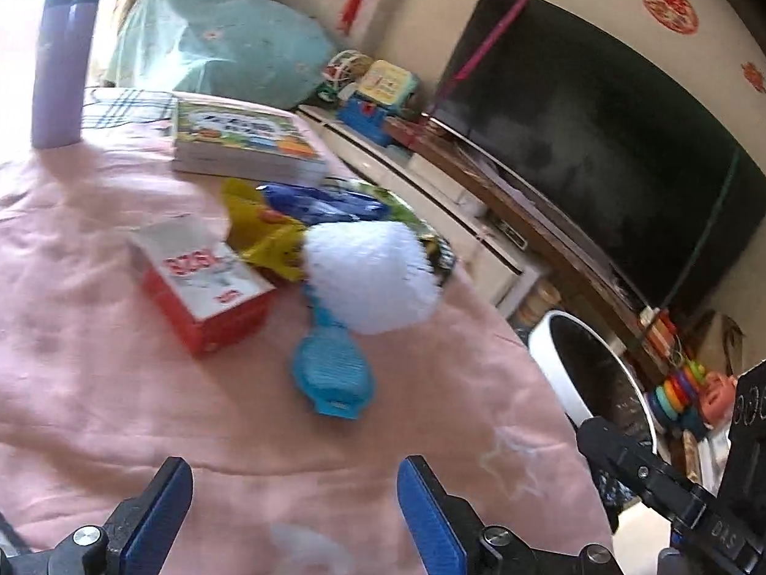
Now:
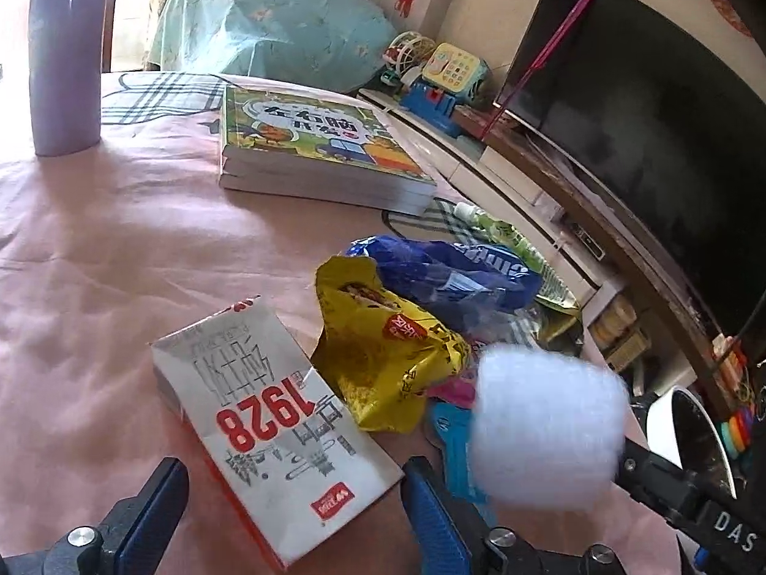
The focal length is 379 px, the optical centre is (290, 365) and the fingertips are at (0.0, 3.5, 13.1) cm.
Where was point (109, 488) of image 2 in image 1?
[94, 315]
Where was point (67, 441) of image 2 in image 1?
[68, 293]
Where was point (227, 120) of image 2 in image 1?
[176, 124]
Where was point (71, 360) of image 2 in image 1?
[71, 256]
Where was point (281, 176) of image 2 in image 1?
[213, 161]
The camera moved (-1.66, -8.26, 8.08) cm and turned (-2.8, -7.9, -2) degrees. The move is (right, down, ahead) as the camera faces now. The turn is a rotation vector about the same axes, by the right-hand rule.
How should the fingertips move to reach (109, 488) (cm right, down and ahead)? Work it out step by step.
In image 1: (94, 315)
Lens distortion: too large to triangulate
Depth ≈ 11.6 cm
Right of the camera ≈ -6.3 cm
Down from the camera ≈ 4.3 cm
Offset = (right, down, depth) − fingertips = (-6.3, 4.3, 11.6) − (0.0, 3.5, 13.1) = (-6.3, 0.8, -1.5) cm
Between the fingers? no
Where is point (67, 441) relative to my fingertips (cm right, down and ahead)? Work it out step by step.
In image 1: (68, 293)
Lens distortion: too large to triangulate
Depth ≈ 12.0 cm
Right of the camera ≈ -8.2 cm
Down from the camera ≈ 2.8 cm
Offset = (right, down, depth) − fingertips = (-8.2, 2.8, 12.0) − (0.0, 3.5, 13.1) = (-8.2, -0.7, -1.1) cm
Between the fingers? no
